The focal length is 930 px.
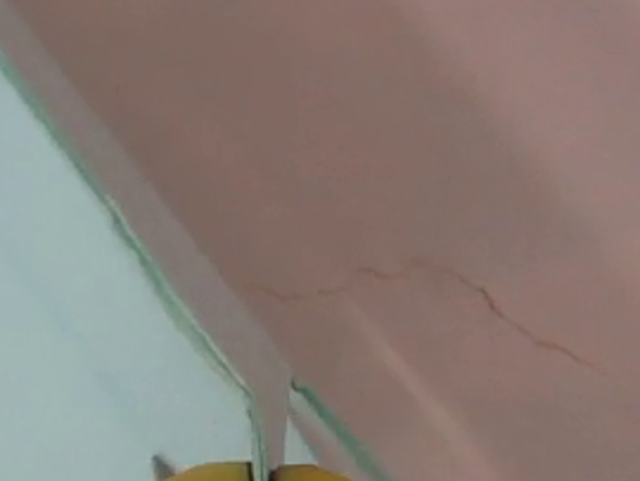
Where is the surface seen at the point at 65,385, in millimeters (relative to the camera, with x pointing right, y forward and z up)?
(-69, 252, -39)

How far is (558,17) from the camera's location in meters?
0.348

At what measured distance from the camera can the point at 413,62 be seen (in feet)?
1.062

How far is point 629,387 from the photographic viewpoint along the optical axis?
0.325 metres

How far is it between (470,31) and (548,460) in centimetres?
14.9

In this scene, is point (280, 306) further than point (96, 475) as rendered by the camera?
Yes

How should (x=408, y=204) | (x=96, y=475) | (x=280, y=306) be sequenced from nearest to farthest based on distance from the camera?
(x=96, y=475) → (x=280, y=306) → (x=408, y=204)

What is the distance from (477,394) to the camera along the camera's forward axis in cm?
30.6

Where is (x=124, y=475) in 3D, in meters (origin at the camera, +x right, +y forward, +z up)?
(-0.053, 0.253, -0.063)

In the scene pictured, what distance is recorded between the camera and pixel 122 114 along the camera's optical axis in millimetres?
285

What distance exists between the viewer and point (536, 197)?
1.078 feet

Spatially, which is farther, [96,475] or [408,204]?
[408,204]

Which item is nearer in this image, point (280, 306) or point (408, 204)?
point (280, 306)

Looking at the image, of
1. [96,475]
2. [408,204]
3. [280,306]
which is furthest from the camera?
[408,204]

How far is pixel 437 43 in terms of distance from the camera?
32.8 centimetres

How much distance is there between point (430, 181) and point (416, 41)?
51 mm

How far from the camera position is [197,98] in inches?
11.60

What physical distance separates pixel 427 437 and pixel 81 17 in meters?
0.171

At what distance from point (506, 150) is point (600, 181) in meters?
0.038

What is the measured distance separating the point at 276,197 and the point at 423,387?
0.076 metres

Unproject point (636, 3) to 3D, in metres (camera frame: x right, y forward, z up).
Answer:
(0.121, 0.362, 0.092)

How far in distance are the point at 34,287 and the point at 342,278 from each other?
0.097 metres

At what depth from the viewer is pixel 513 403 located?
0.309 metres
